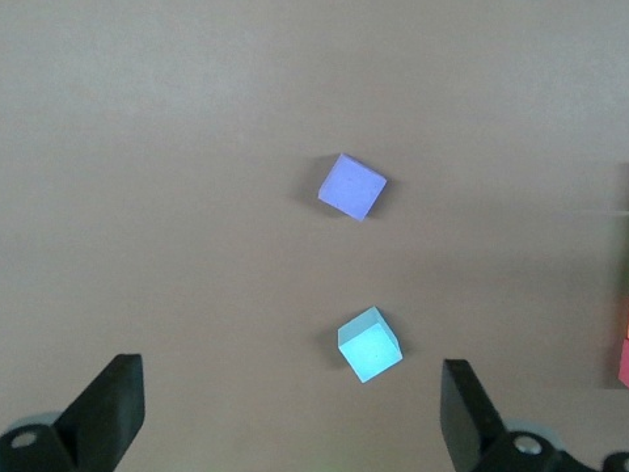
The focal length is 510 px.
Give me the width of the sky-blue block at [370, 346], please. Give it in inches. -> Looks like 2.8 inches.
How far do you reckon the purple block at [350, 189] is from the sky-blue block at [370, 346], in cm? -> It's about 20.4 centimeters.
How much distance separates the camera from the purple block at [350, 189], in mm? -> The purple block at [350, 189] sits about 616 millimeters away.
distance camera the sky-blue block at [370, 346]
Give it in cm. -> Estimated at 64.6 centimeters.
